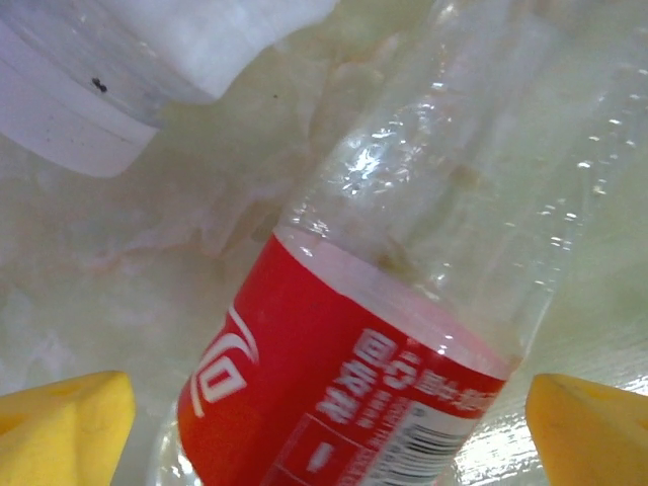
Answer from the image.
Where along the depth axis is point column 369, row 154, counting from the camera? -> The distance between the camera and point column 369, row 154 comes out to 12.2 cm.
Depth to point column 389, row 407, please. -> Point column 389, row 407 has a depth from the camera of 6.6 cm.
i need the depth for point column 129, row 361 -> From the lens, point column 129, row 361 is about 13.4 cm away.
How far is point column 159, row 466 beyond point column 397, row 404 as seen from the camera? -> Measured from the camera, point column 159, row 466 sits behind point column 397, row 404 by 7.1 cm.
